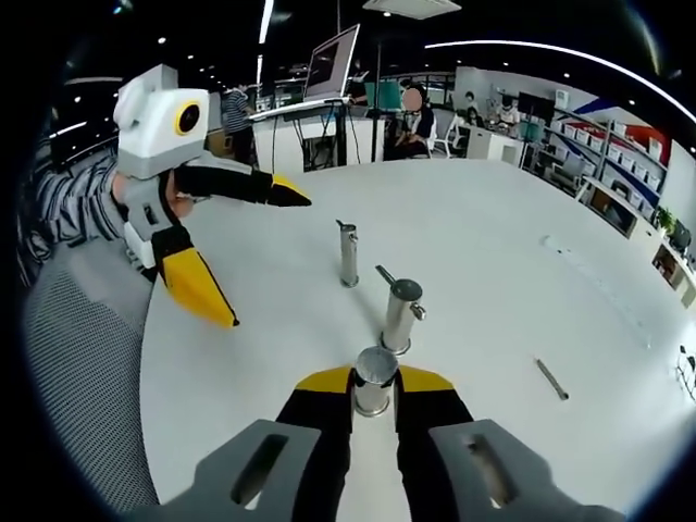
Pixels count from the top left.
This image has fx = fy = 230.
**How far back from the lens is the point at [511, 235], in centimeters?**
31.3 centimeters

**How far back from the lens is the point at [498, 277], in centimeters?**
23.7 centimeters

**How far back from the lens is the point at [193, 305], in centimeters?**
9.6 centimeters

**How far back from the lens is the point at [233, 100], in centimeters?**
220.4 centimeters

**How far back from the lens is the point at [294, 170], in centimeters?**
182.3 centimeters

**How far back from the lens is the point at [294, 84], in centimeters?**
319.7 centimeters

